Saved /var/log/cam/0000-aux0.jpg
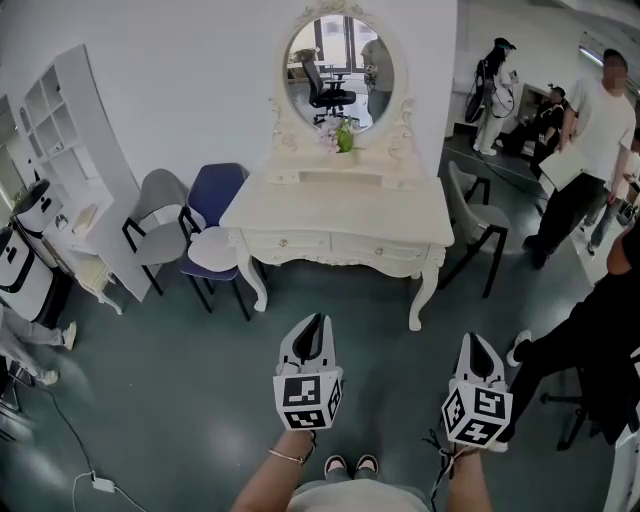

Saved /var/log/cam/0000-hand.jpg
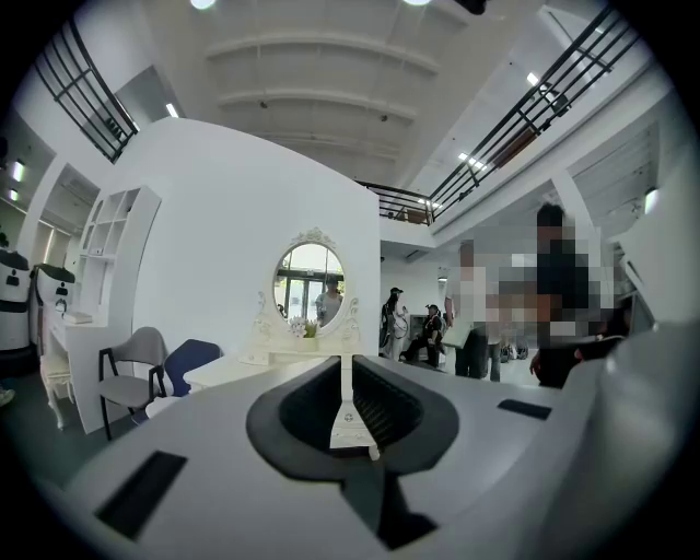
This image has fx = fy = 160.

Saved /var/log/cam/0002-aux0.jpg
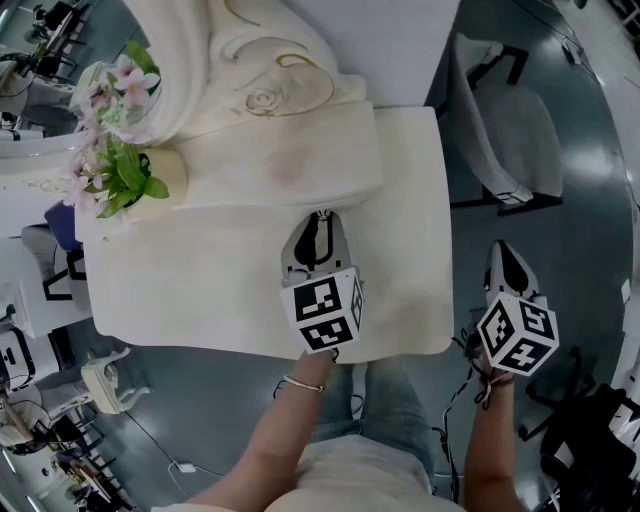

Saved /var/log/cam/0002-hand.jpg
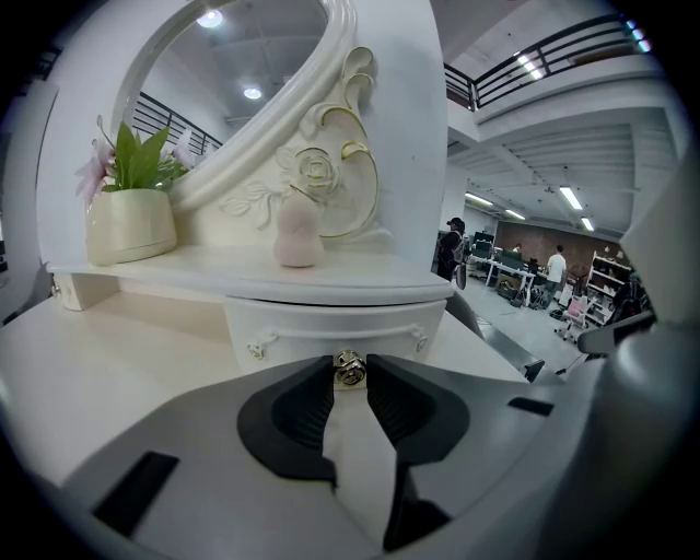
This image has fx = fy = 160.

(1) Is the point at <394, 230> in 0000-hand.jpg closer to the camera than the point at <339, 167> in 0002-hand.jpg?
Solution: no
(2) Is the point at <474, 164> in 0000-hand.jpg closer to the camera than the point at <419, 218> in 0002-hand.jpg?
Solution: no
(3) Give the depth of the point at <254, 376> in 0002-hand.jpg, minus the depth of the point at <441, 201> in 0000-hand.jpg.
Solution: -3.36 m
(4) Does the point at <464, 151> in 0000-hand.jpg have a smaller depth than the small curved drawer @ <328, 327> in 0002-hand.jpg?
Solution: no
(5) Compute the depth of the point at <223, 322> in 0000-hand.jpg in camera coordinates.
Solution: about 0.88 m
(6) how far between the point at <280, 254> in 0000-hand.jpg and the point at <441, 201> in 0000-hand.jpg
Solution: about 3.92 m
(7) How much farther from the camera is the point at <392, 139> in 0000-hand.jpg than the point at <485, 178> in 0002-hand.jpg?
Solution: 1.12 m
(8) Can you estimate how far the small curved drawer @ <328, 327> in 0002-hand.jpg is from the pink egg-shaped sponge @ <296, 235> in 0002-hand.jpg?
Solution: about 0.07 m
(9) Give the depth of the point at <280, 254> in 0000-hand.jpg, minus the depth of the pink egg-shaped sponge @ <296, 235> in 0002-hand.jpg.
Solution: 0.90 m
